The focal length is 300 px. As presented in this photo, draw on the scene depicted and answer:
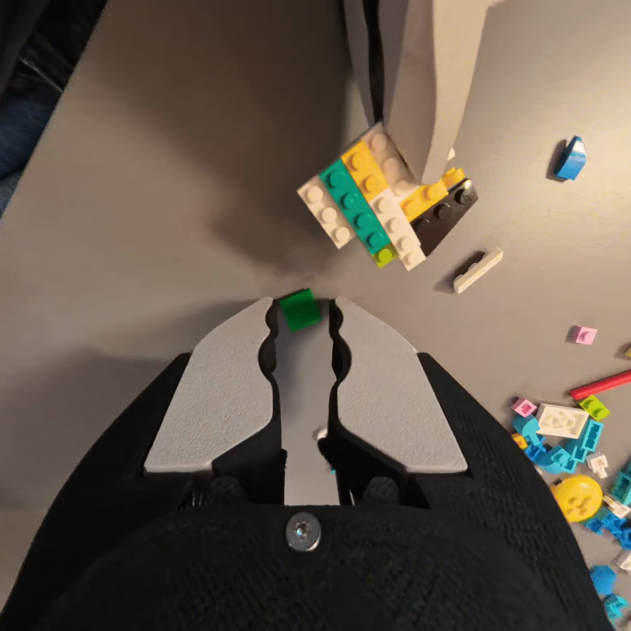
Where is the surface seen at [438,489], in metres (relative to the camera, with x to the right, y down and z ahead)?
(0.023, 0.034, 0.059)

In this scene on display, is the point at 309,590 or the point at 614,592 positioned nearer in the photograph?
the point at 309,590

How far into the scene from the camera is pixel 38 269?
0.457 feet

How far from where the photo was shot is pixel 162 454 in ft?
0.205

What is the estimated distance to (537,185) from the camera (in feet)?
0.457

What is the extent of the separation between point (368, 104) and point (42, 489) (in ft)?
0.834

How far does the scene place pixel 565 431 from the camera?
0.552ft

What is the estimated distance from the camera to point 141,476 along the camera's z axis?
0.059m

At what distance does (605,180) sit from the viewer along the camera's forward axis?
140mm

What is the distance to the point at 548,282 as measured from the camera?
151 mm

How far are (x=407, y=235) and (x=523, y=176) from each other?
0.249 feet

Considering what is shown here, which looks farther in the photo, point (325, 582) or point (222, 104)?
point (222, 104)

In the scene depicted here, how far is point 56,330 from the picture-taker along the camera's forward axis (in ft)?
0.482

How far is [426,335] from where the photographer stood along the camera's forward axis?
15.5 cm

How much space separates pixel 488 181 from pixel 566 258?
5.4cm

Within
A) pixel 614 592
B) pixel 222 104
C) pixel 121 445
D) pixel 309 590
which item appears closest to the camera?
pixel 309 590

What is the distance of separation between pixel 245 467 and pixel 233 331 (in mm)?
45

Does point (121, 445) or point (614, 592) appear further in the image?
point (614, 592)

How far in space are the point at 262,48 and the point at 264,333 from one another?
0.375ft

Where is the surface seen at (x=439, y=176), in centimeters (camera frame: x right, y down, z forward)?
(3.7, -4.2, 9.5)

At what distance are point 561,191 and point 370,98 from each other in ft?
0.332

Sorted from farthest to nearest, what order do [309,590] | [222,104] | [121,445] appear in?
1. [222,104]
2. [121,445]
3. [309,590]

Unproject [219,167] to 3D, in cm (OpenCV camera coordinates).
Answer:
(-4.2, -6.4, 13.2)
